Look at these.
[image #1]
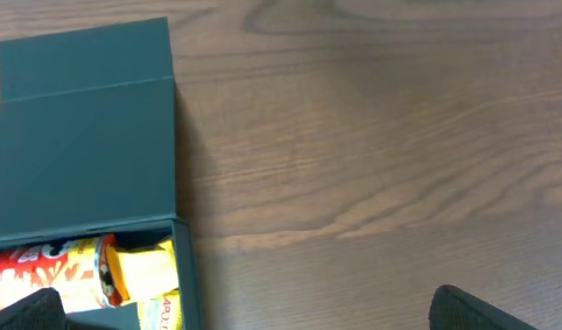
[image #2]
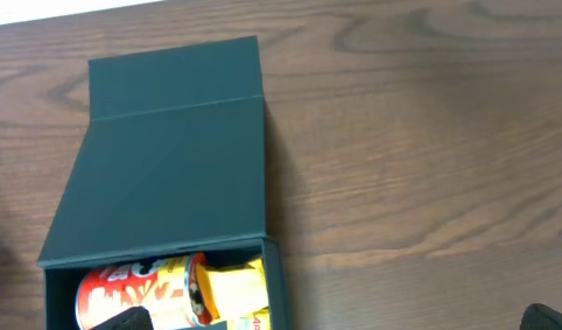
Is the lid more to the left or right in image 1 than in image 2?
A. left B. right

A.

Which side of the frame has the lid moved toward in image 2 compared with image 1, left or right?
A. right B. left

A.

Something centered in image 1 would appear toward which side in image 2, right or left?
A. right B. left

A.

